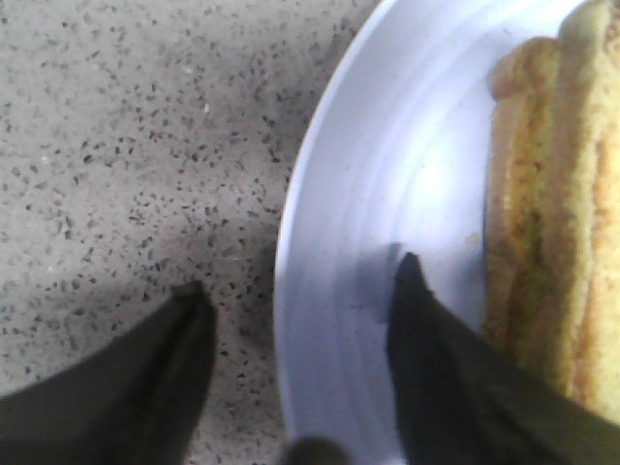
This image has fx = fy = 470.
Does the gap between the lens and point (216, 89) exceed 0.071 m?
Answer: Yes.
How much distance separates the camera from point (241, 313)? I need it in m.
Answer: Point (241, 313) sits about 0.134 m away.
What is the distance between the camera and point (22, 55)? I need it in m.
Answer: Point (22, 55) sits about 0.135 m away.
